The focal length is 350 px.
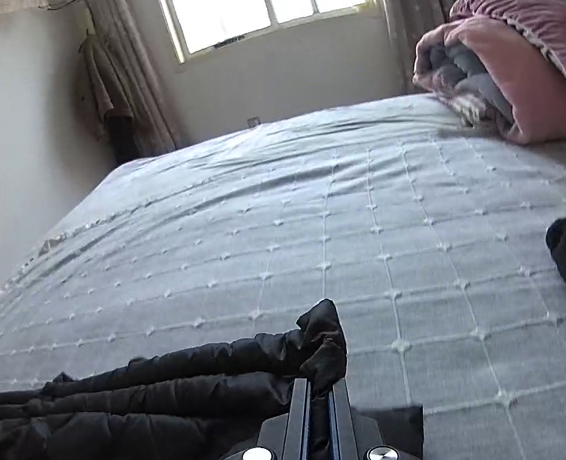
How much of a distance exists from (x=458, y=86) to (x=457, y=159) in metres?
0.398

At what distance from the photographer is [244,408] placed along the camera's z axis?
0.175 meters

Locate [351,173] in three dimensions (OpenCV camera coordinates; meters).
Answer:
(0.126, -0.109, 0.653)

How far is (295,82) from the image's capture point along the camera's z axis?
2431mm

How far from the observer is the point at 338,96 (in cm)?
243.7

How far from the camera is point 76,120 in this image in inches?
83.62

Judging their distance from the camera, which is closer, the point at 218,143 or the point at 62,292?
the point at 62,292

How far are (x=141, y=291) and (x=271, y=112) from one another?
227.7 cm

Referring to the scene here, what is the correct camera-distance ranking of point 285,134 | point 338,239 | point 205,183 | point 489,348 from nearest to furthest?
point 489,348 < point 338,239 < point 205,183 < point 285,134

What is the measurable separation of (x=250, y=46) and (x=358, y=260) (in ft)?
7.900

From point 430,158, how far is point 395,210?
222mm

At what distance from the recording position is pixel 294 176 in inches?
28.10

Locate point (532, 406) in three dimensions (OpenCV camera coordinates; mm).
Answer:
(175, 117, 178)

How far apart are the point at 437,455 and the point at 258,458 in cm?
18.0

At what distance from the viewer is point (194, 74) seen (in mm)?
2436

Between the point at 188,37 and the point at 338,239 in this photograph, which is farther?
the point at 188,37

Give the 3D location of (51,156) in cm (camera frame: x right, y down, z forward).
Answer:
(-147.8, -54.5, 188.6)

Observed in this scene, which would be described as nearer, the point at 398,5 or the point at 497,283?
the point at 497,283

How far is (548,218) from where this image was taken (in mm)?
358

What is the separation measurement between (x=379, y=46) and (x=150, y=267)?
2.331 meters

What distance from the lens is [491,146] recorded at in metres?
0.617

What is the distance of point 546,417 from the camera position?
0.542 feet

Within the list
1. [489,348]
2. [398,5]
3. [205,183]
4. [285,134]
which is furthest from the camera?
[398,5]
